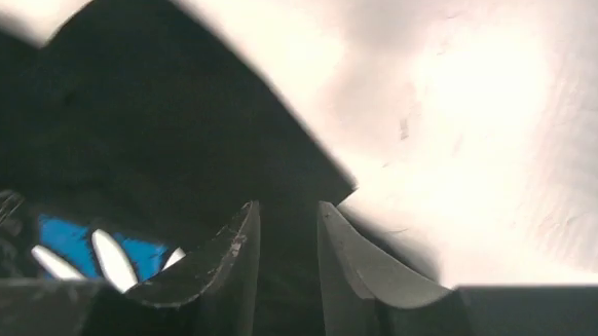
**Forward gap along the gripper's pointing direction between gripper tips and the black cloth located at (136, 124) in centimeters?**
10.1 centimeters

**Do I correct left or right to get aligned with the black cloth located at (136, 124)?**
Left

